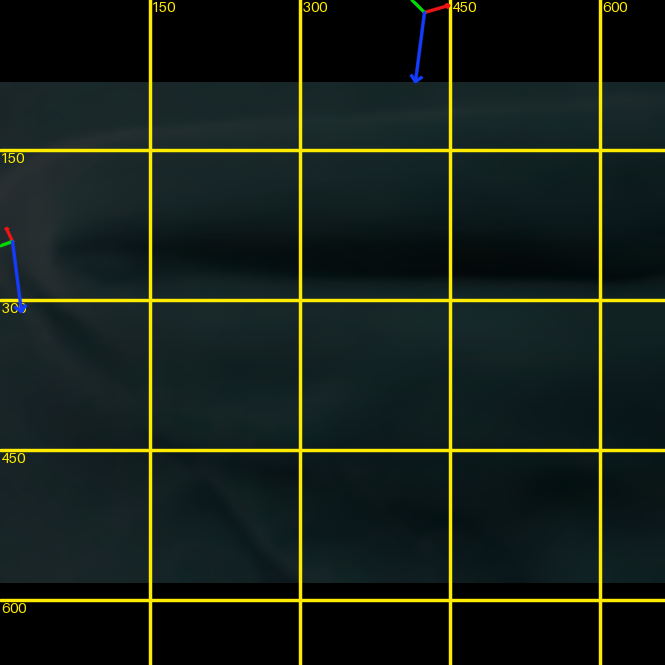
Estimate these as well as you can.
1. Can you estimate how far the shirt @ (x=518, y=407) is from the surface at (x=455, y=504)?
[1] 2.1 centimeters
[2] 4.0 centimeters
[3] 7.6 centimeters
1
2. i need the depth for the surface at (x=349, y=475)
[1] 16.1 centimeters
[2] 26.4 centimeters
2
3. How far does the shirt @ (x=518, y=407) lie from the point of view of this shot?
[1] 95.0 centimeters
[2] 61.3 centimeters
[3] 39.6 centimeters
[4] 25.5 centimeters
4
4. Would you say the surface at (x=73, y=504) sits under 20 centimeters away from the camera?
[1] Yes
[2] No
2
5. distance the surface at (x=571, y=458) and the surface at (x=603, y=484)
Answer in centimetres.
0.7 centimeters
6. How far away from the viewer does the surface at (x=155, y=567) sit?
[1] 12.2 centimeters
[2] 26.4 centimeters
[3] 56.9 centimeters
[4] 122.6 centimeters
2
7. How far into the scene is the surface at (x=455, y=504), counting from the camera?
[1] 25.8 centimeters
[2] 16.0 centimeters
1
